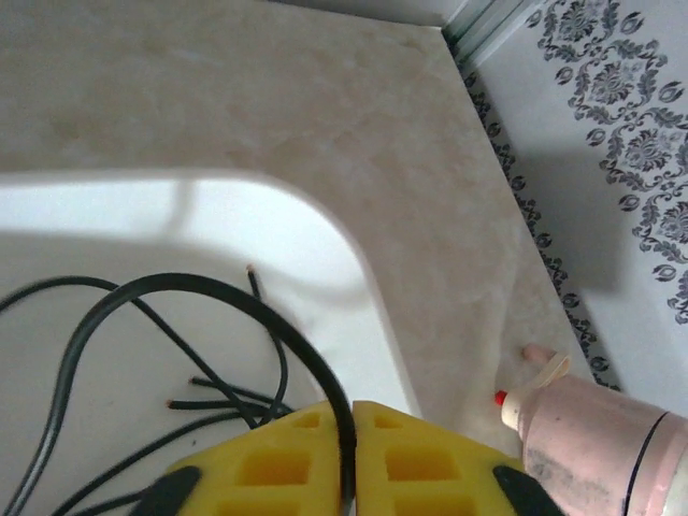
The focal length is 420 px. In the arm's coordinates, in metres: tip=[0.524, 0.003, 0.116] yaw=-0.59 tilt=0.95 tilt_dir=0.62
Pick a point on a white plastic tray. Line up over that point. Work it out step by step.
White plastic tray: pixel (118, 226)
Spot straight below the gripper: (237, 435)
Error right in the picture ≈ -0.060 m
Error up in the picture ≈ 0.079 m
Picture right, in the arm's axes = (cos(yaw), sin(yaw)) = (cos(-0.59), sin(-0.59)) = (0.831, -0.556)
Picture up, in the arm's axes = (-sin(yaw), cos(yaw)) = (0.556, 0.831)
Move = error right × picture right + error up × picture up = -0.060 × (0.831, -0.556) + 0.079 × (0.556, 0.831) = (-0.006, 0.099) m
Goal = tip + move = (0.524, 0.003) + (-0.006, 0.099) = (0.518, 0.102) m
Length of the move = √((-0.006)² + 0.099²) = 0.099 m
Lined up already (within 0.02 m)? 0.099 ≥ 0.02, so no
